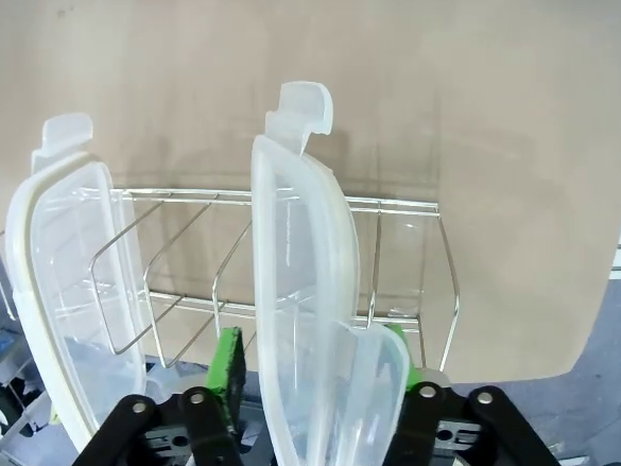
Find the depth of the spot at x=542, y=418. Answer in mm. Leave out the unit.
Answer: 1370
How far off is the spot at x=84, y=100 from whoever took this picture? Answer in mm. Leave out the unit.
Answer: 252
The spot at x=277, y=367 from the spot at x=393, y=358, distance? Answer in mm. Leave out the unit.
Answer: 169
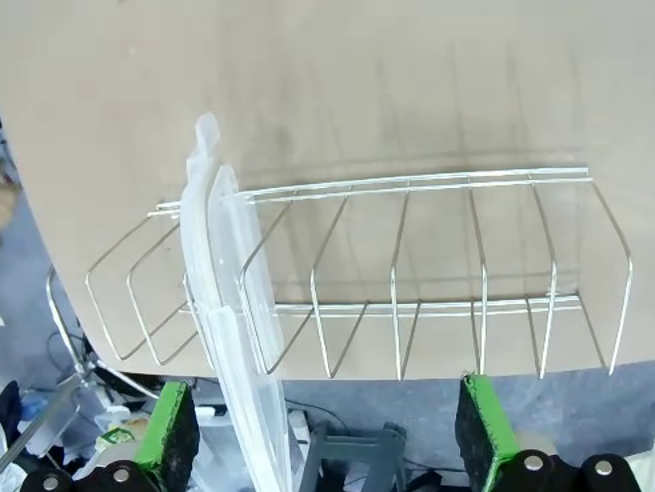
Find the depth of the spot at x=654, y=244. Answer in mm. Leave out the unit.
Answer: 272
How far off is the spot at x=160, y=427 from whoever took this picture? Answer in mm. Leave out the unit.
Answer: 110
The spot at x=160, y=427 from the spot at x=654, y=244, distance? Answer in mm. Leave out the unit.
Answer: 310
